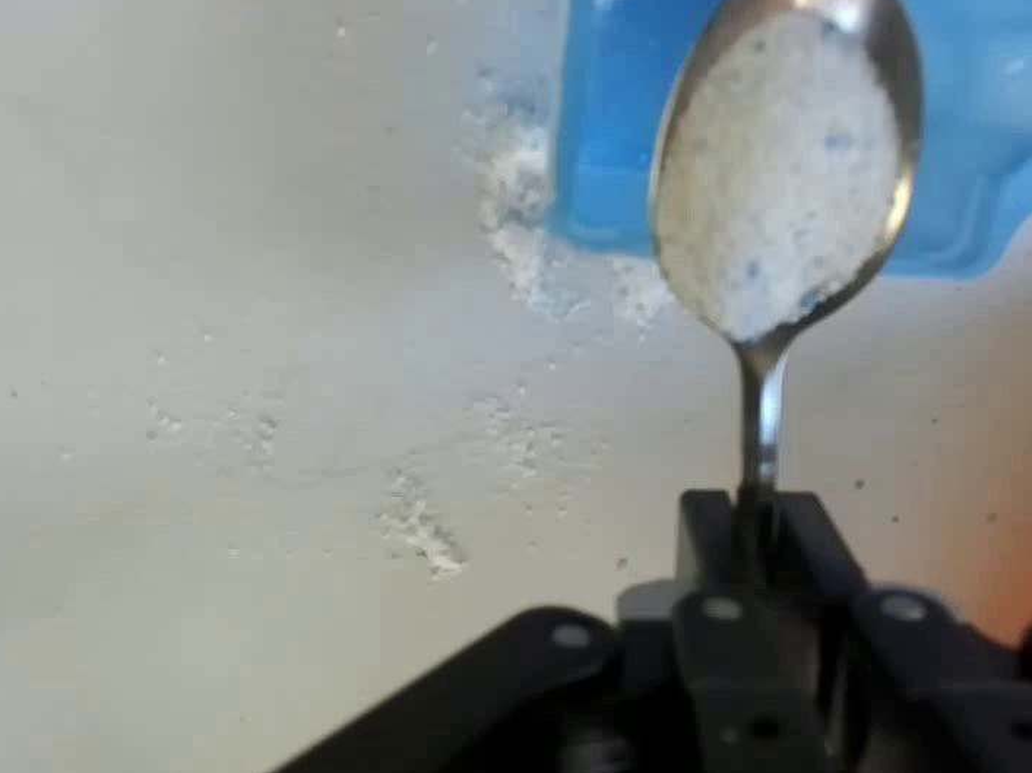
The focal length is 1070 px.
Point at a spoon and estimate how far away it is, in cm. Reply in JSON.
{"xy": [762, 408], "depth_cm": 16.6}
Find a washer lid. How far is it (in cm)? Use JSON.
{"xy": [47, 620], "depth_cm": 22.5}
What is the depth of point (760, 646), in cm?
12.1
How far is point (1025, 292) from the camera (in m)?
0.236
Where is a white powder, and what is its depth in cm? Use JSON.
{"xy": [784, 174], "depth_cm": 15.1}
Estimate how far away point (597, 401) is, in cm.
22.6
